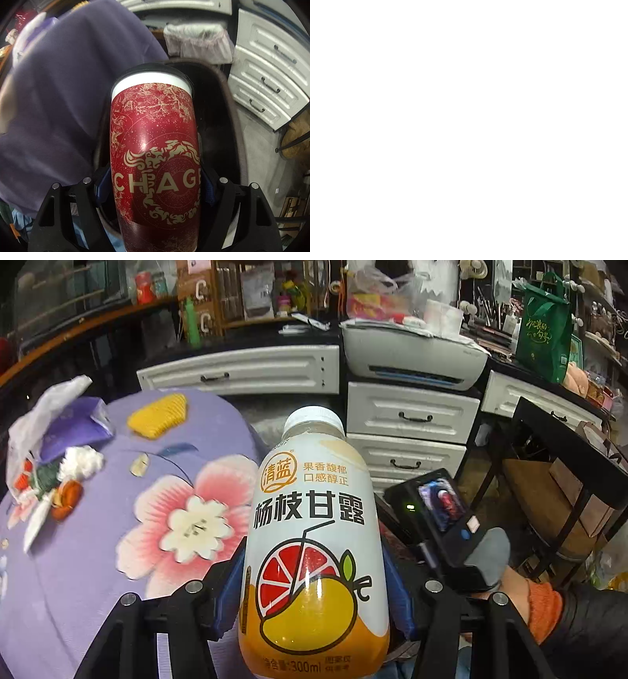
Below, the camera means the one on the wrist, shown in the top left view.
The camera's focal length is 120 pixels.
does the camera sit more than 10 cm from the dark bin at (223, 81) Yes.
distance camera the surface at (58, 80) Roughly 9.3 cm.
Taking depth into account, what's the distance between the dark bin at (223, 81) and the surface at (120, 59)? roughly 18.4 cm
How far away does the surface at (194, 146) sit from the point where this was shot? About 8.3 cm from the camera.
